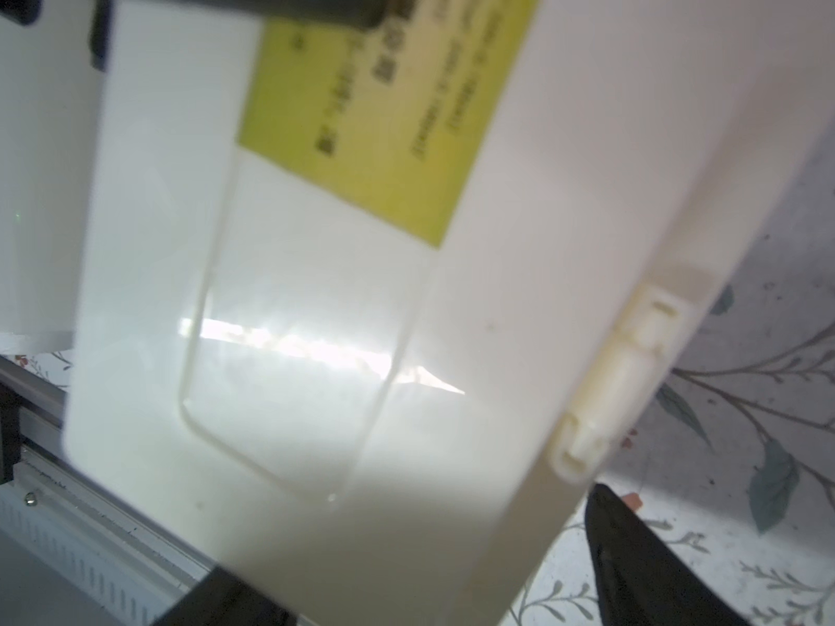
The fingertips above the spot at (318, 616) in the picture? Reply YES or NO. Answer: YES
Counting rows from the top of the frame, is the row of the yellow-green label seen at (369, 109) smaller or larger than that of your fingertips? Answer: smaller
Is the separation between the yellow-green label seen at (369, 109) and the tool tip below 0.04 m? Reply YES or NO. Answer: NO
